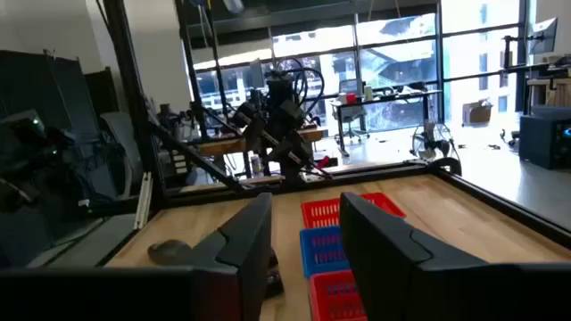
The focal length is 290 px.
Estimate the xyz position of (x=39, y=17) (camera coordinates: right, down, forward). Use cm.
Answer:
(-243.0, -141.7, 285.5)

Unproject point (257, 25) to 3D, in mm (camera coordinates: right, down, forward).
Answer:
(-353, -1791, 3847)

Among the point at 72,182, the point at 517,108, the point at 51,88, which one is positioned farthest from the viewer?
the point at 517,108

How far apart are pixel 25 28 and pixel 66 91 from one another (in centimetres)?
69.7

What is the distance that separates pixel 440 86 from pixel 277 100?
13.916 ft

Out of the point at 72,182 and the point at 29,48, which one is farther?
the point at 29,48

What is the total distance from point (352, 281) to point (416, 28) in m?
4.477

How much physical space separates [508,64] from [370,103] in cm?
186.7

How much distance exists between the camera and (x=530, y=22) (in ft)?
11.541

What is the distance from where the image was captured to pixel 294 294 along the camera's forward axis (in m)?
0.386

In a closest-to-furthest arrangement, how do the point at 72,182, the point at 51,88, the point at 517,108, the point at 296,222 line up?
the point at 296,222 < the point at 72,182 < the point at 51,88 < the point at 517,108

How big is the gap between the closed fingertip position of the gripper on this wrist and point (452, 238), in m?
0.447

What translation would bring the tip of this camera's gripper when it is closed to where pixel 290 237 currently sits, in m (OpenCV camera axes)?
(0.002, 0.126, 0.428)

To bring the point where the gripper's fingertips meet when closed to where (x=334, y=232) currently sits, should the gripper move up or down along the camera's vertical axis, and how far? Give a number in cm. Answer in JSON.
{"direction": "down", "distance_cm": 8.9}

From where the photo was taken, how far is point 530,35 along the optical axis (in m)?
3.513

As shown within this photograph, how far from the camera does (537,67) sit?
337.0 cm

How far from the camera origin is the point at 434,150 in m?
3.532

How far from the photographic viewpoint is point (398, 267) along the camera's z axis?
6.4 centimetres

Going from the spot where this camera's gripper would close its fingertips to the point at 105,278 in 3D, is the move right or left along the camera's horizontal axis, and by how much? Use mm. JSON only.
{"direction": "left", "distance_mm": 32}

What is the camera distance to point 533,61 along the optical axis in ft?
11.311

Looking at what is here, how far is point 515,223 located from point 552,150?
3.337 meters

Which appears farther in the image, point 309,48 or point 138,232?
point 309,48

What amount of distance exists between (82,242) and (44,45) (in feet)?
10.756

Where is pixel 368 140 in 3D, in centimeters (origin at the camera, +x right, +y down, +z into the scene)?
(123.9, -28.1, 422.2)

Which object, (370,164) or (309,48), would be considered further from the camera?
(309,48)

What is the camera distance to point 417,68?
13.369 feet

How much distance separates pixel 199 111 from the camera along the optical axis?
228.2cm
